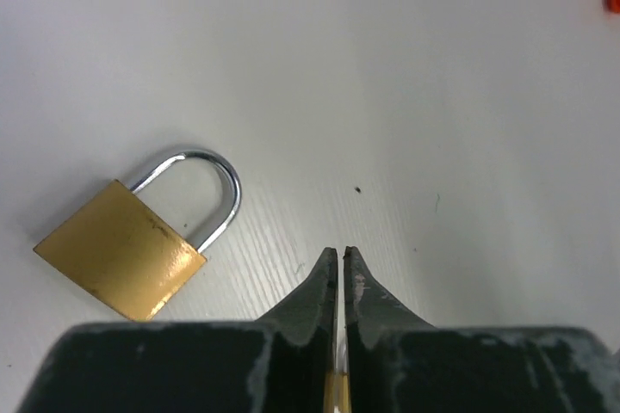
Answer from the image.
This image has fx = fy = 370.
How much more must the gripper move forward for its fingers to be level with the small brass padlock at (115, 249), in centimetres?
2.6 centimetres.
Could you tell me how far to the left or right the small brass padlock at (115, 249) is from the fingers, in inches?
Left 4.7 inches.
